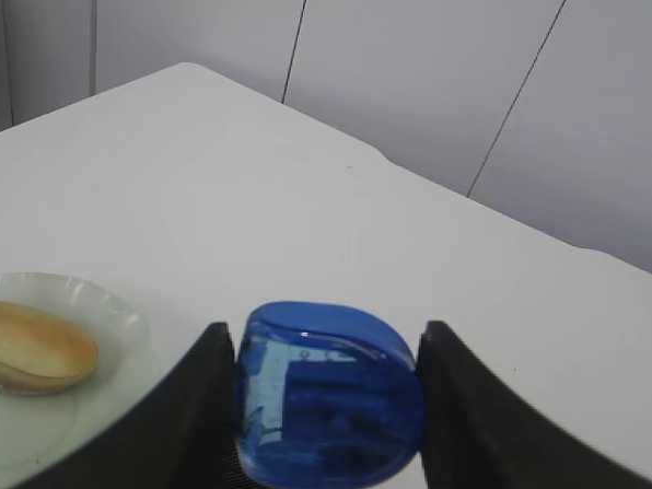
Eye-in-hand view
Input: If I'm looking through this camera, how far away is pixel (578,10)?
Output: 0.778 metres.
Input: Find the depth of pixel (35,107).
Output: 1.475 metres.
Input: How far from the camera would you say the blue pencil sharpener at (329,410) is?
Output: 0.102 metres.
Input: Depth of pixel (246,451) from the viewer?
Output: 0.103 metres.
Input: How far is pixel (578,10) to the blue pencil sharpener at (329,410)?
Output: 0.856 metres.
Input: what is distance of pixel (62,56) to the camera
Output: 1.299 metres.
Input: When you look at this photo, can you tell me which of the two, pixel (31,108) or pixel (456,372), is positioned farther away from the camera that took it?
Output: Pixel (31,108).
